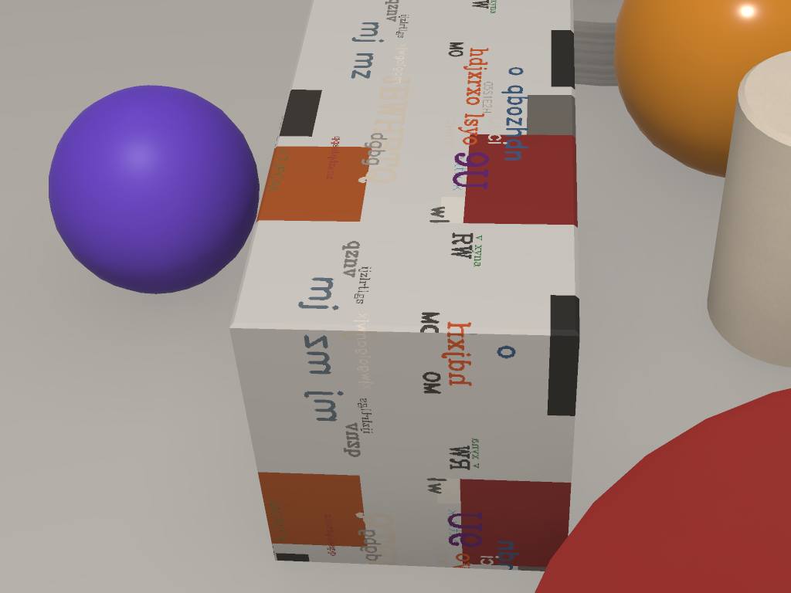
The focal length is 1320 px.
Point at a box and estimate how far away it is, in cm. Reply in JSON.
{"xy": [418, 288], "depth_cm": 25.7}
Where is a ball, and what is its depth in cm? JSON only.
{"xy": [154, 189], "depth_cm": 33.5}
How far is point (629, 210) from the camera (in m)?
0.390
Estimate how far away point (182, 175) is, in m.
0.337
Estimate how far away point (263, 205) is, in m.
0.278
